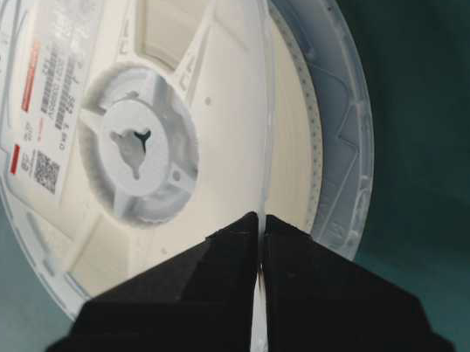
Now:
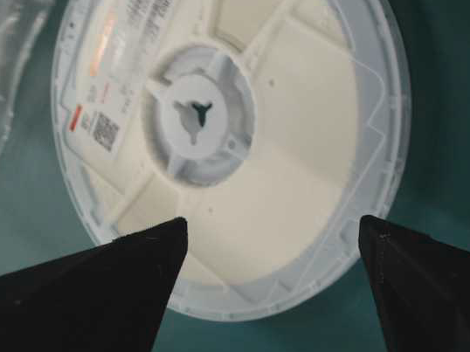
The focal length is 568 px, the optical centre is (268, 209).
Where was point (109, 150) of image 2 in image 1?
[53, 192]
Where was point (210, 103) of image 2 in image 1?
[147, 131]
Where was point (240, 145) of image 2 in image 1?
[186, 176]
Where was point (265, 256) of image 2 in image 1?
hidden
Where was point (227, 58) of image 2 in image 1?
[160, 78]
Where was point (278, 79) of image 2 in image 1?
[217, 97]
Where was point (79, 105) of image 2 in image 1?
[16, 145]
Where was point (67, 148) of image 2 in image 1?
[11, 194]
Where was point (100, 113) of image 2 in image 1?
[39, 152]
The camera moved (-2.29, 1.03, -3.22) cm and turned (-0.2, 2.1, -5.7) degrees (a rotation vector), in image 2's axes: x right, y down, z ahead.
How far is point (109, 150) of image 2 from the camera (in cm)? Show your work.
Same point in image 1: (53, 192)
Lens distortion: small
Corrected for the turn = (53, 192) rotated by (0.2, -2.1, 5.7) degrees = (32, 167)
Parallax in x = 32 − 109 = -77 px
Pixels from centre = 32 − 268 = -236 px
Depth = (focal length × move right − pixels from centre × move ahead) ÷ parallax = (568 × (-2.29) − (-236) × (-3.22)) ÷ (-77) = (-1300.72 − 759.92) ÷ (-77) = -2060.64 ÷ (-77) = 26.8 cm
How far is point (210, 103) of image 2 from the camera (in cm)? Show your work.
Same point in image 1: (147, 131)
Lens distortion: small
Corrected for the turn = (147, 131) rotated by (0.2, -2.1, 5.7) degrees = (134, 116)
Parallax in x = 134 − 210 = -76 px
Pixels from centre = 134 − 268 = -134 px
Depth = (focal length × move right − pixels from centre × move ahead) ÷ parallax = (568 × (-2.29) − (-134) × (-3.22)) ÷ (-76) = (-1300.72 − 431.48) ÷ (-76) = -1732.2 ÷ (-76) = 22.8 cm
